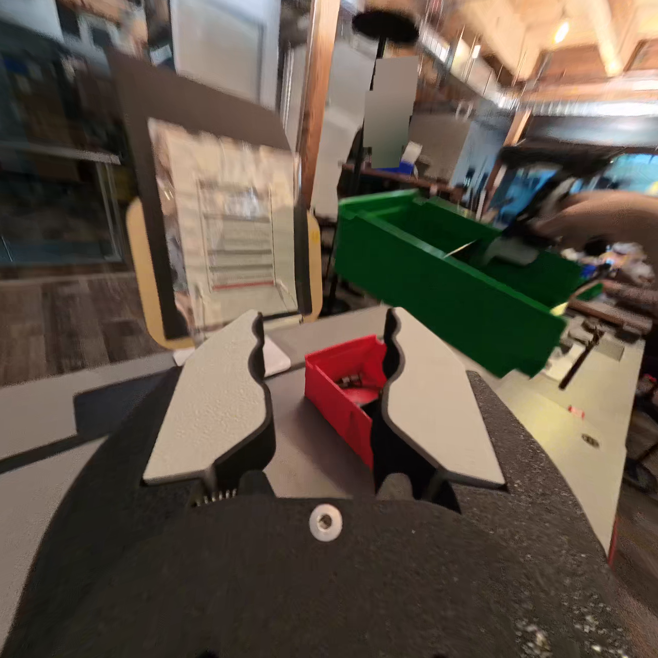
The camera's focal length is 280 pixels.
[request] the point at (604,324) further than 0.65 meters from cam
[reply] yep
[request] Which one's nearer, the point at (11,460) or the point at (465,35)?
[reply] the point at (11,460)
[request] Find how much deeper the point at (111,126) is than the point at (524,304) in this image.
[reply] 3.46 meters
